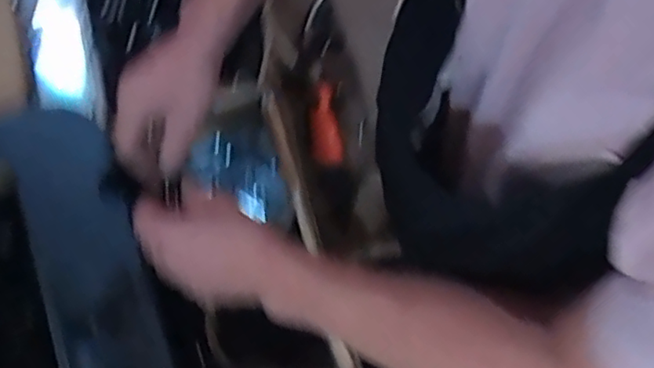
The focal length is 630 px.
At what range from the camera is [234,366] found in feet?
2.42

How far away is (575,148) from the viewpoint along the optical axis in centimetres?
31.0

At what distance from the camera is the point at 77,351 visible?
2.076 feet

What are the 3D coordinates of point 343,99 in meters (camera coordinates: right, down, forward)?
(0.025, -0.129, 0.960)

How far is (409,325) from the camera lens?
0.46 metres

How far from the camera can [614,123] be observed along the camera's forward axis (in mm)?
289

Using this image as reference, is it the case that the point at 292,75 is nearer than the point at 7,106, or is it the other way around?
the point at 292,75

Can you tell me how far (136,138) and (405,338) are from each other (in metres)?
0.30

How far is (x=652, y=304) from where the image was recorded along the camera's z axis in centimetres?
31.2

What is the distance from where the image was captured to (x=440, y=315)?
45.9cm

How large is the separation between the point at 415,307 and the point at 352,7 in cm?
61.0

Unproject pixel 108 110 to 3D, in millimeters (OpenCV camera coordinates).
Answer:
(-280, -95, 802)

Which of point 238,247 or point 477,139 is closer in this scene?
point 477,139

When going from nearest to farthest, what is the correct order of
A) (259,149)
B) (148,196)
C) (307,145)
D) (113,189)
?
(148,196) → (113,189) → (259,149) → (307,145)

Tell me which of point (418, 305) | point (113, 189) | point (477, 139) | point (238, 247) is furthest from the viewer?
point (113, 189)

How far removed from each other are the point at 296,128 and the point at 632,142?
61.3cm

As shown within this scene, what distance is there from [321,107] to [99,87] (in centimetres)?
29.6

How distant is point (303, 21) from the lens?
934 millimetres

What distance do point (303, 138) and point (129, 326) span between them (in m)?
0.36

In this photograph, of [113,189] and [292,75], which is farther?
[292,75]

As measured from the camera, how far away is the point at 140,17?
84.2 centimetres

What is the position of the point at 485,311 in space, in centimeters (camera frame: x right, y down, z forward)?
(11.5, 9.3, 45.7)

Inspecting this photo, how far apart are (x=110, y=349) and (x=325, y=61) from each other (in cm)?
52.3
